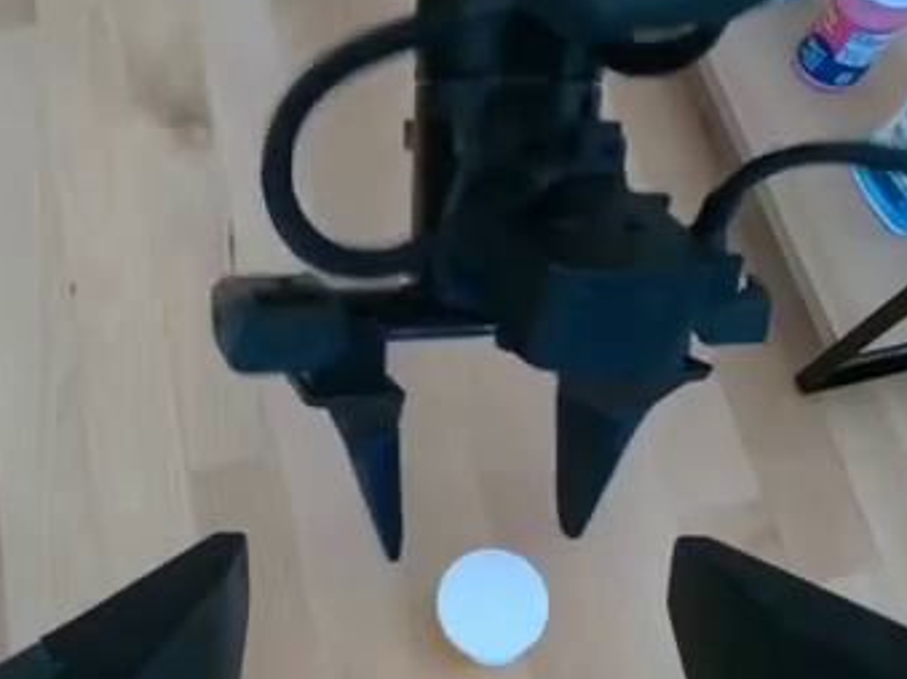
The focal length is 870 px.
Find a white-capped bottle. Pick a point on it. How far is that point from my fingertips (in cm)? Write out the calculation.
Where the fingertips would meet: at (457, 582), depth ≈ 10.9 cm
White-capped bottle: at (490, 608), depth ≈ 35.8 cm
Ahead = object depth - fingertip depth = 35.8 - 10.9 = 24.9 cm
Right of the fingertips ≈ 3.8 cm
Down from the fingertips ≈ 5.3 cm
Distance = √(ahead² + right² + down²) = √(24.9² + 3.8² + 5.3²) = 25.7 cm
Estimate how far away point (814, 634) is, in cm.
7.7
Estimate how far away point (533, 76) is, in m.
0.236
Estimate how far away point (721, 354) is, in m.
0.468
